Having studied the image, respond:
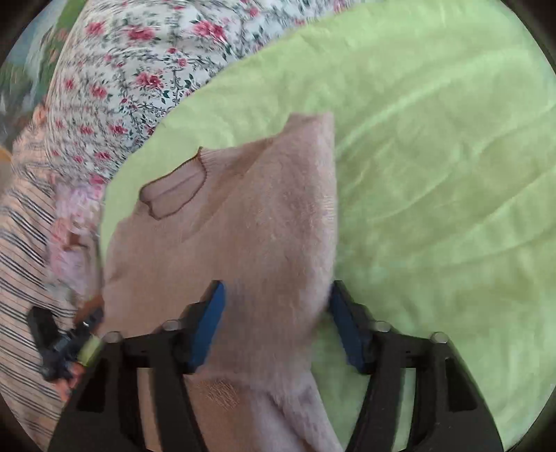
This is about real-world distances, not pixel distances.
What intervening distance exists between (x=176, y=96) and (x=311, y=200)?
358 mm

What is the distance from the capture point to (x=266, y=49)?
0.715ft

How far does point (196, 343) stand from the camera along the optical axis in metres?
0.075

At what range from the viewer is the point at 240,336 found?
0.119 meters

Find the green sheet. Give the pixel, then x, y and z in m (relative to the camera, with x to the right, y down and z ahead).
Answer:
(434, 156), at (0.099, -0.048, 0.102)

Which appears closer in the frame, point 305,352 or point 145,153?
point 305,352

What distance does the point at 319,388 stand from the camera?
95 mm

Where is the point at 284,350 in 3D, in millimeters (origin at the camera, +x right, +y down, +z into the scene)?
(4, 64, 106)

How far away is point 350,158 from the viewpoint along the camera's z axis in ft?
0.460

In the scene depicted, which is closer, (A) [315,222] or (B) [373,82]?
(A) [315,222]

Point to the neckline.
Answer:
(173, 191)

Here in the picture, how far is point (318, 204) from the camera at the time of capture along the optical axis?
0.117 m

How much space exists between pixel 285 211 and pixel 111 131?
47.8 centimetres

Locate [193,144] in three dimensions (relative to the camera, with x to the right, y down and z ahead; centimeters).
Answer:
(-11.7, -12.5, 26.8)

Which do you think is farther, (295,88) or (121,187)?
(121,187)

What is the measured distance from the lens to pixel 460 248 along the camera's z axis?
80 millimetres

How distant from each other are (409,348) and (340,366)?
4.6cm

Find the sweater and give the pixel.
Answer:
(250, 226)

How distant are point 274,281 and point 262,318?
0.023 m

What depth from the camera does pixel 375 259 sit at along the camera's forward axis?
108 millimetres
